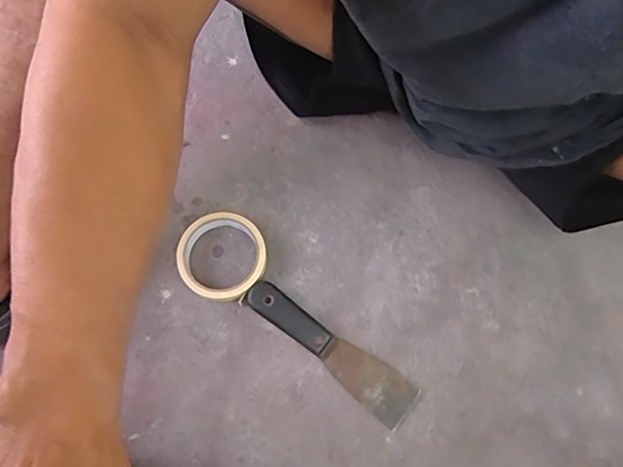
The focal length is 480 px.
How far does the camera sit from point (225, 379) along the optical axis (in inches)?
19.22

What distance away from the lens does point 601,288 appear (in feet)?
1.71

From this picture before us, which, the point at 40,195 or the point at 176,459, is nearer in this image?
the point at 40,195

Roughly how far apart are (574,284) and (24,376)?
51.9 centimetres

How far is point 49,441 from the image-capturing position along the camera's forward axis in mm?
232

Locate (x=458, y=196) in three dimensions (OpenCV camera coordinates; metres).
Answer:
(0.173, -0.043, 0.565)

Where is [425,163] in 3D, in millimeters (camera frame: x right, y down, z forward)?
(137, -84, 575)

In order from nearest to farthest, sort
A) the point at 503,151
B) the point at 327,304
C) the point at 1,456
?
the point at 1,456
the point at 503,151
the point at 327,304

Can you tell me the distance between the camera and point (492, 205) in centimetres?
56.6

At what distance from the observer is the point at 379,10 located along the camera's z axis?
32.1 centimetres

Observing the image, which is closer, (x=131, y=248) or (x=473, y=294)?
(x=131, y=248)

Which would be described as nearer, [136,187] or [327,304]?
[136,187]

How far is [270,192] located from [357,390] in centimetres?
23.7

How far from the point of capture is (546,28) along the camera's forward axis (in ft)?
0.91

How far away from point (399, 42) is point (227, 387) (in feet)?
1.18

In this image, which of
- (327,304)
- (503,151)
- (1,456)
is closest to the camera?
(1,456)

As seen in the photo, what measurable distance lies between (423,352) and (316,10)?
1.147ft

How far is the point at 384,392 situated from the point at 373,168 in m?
0.25

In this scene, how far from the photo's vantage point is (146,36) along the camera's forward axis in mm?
257

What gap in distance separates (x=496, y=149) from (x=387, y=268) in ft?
0.54

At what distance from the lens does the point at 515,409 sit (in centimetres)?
48.2

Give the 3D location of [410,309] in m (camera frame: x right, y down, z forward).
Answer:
(0.106, 0.081, 0.515)

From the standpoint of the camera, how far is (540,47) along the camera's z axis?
0.934ft
